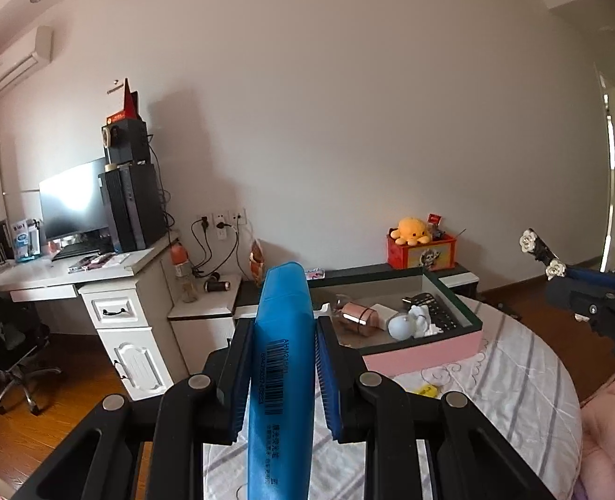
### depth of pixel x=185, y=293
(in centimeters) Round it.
Its depth is about 122 cm.

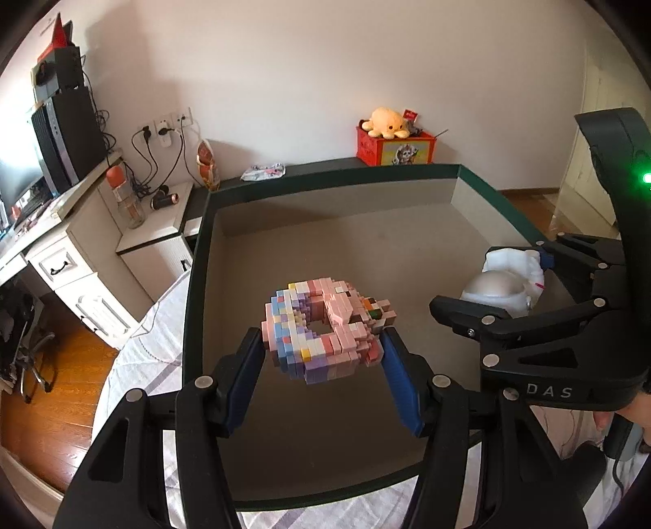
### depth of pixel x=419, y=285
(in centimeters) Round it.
Its depth is about 19 cm.

